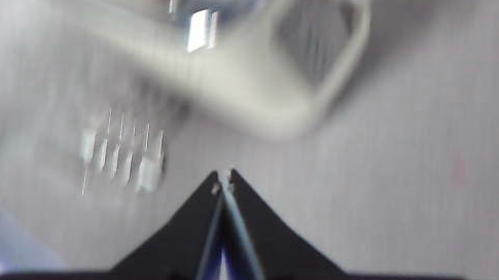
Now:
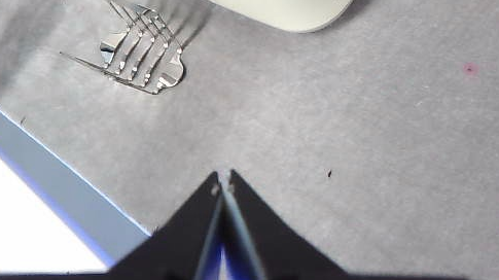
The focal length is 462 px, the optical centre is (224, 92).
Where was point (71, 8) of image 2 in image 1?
[55, 99]
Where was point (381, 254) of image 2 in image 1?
out of view
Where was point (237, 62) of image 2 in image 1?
[219, 159]
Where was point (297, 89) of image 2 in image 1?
[281, 190]
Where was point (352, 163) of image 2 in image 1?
hidden
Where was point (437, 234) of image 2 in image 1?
out of view
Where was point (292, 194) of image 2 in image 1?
out of view
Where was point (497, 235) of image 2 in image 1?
out of view
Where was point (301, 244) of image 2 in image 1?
on the gripper
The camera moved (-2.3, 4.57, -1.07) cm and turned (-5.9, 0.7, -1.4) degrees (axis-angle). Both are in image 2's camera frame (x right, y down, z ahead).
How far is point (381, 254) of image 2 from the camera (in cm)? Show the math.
Match in image 1: out of view, so can't triangulate
Estimated depth ≈ 33.8 cm
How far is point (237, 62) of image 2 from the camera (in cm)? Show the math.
Match in image 1: (219, 159)
Lens distortion: small
Corrected for the turn = (219, 159) rotated by (5.9, -0.7, 1.4) degrees = (212, 111)
Parallax in y = 111 - 62 = 49 px
Pixels from centre = 111 - 92 = 19 px
Depth = (focal length × move down - pixels from centre × move ahead) / parallax = (462 × 4.57 - 19 × (-1.07)) / 49 = (2111.34 - (-20.33)) / 49 = 2131.67 / 49 = 43.5 cm
